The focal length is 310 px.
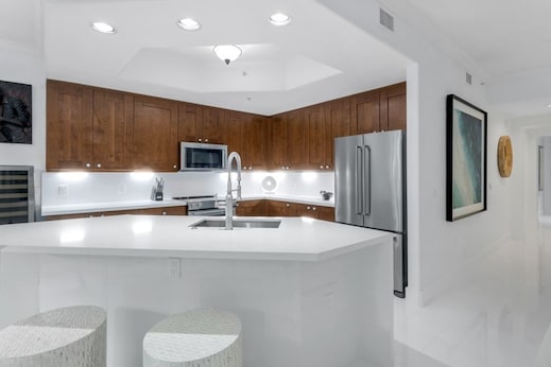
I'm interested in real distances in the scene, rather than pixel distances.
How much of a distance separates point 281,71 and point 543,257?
4.65m

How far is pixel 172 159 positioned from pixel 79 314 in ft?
10.0

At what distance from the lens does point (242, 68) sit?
13.6 feet

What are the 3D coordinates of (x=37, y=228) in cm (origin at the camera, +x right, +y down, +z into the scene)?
(-166, 31, 227)

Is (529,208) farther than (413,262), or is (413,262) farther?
(529,208)

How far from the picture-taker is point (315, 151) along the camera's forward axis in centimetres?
481

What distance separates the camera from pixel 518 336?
7.85 feet

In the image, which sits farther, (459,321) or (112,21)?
(459,321)

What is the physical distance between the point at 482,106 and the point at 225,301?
445 cm

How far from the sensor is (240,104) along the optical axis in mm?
4839

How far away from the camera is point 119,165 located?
4.10 meters

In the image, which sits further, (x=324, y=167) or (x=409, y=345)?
(x=324, y=167)

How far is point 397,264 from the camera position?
10.4 ft

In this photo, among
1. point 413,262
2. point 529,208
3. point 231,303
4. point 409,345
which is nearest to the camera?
point 231,303

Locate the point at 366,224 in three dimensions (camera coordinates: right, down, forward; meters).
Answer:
(1.04, 0.46, 3.52)

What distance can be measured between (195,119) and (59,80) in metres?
1.69

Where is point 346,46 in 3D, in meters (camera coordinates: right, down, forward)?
(0.59, -1.13, 2.52)

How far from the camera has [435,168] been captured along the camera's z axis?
10.5 feet

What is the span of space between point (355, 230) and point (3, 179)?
11.5 feet

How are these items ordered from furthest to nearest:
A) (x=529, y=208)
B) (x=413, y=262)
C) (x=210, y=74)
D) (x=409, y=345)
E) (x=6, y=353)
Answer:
(x=529, y=208), (x=210, y=74), (x=413, y=262), (x=409, y=345), (x=6, y=353)

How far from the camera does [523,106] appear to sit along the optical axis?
4.53m

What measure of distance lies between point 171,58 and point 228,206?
2.51m

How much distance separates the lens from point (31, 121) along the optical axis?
3.57m
